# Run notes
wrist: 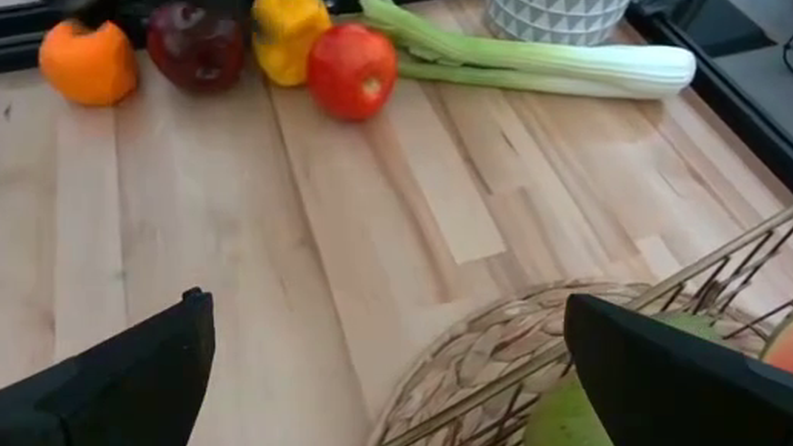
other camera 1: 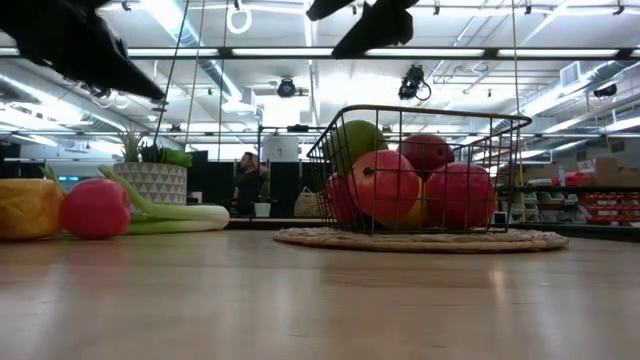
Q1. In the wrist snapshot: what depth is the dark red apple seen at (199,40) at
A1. 16.1 inches

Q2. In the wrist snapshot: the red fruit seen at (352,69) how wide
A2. 2.8 inches

